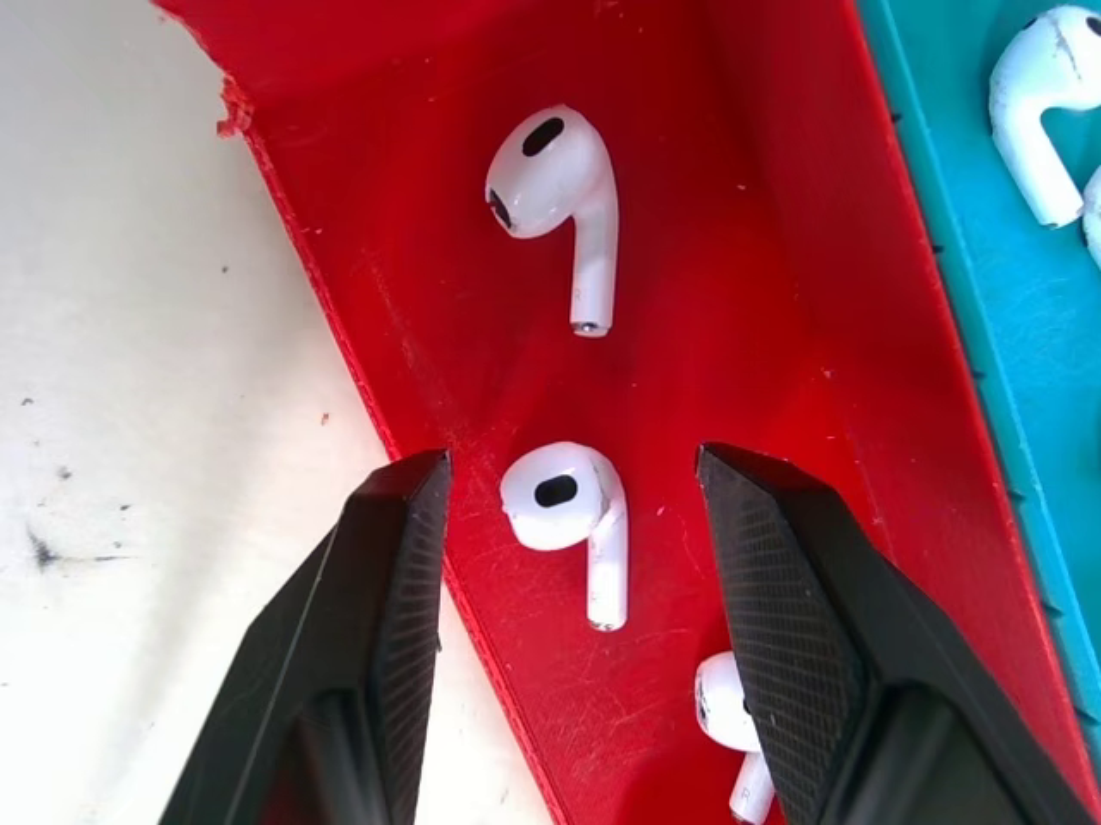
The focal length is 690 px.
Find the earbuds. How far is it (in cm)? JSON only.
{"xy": [570, 506], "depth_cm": 10.7}
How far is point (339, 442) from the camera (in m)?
0.123
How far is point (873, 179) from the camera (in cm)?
8.8
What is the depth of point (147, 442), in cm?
12.1
